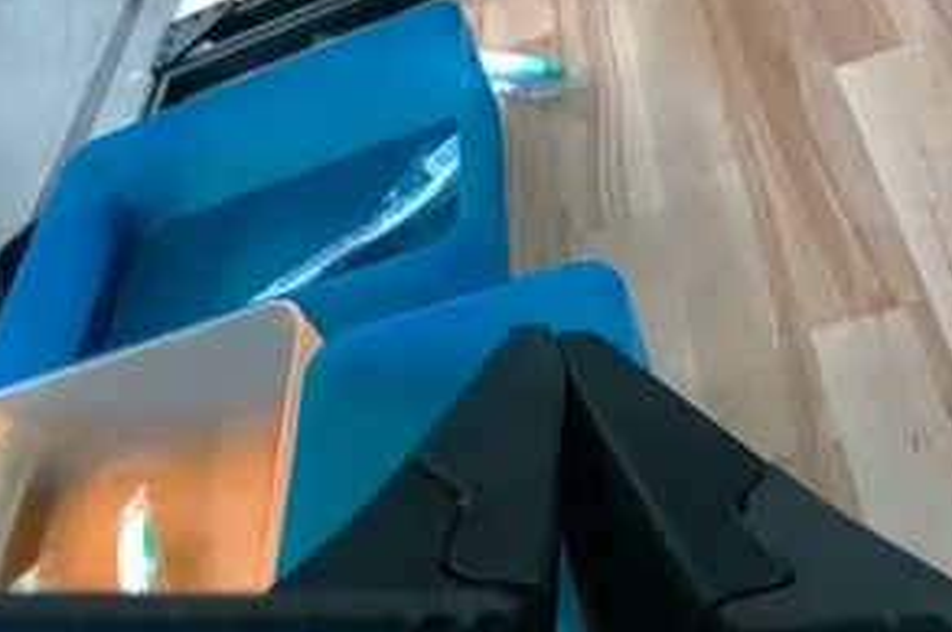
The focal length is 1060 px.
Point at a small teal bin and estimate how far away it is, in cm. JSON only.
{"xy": [213, 190], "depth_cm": 63.1}
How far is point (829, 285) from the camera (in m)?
0.405
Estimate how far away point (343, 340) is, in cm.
40.2
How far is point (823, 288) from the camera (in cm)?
40.5
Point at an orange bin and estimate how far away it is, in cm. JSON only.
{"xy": [164, 418], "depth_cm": 48.3}
